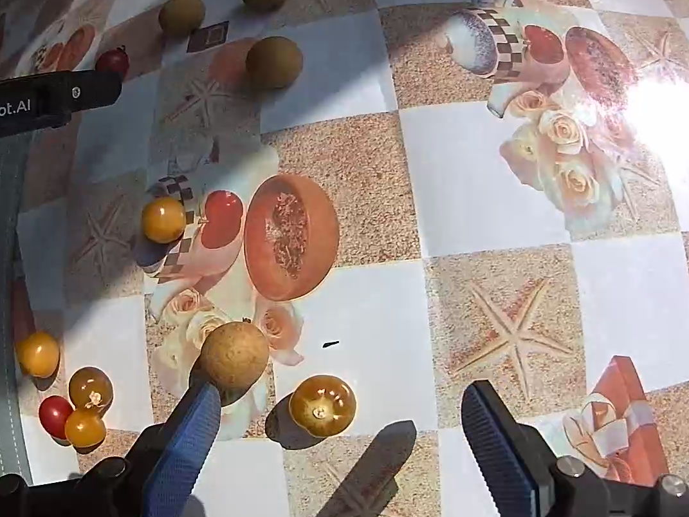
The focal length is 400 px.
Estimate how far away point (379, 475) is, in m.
0.143
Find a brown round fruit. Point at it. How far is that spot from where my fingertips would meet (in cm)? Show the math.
Where the fingertips would meet: pixel (342, 393), depth ≈ 12.9 cm
Brown round fruit: pixel (322, 404), depth ≈ 13.1 cm
Ahead = object depth − fingertip depth = 13.1 − 12.9 = 0.2 cm
Right of the fingertips ≈ -0.7 cm
Down from the fingertips ≈ 0.4 cm
Total distance = √(ahead² + right² + down²) = √(0.2² + (-0.7)² + 0.4²) = 0.8 cm
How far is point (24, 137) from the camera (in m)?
0.199
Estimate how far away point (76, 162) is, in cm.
19.3
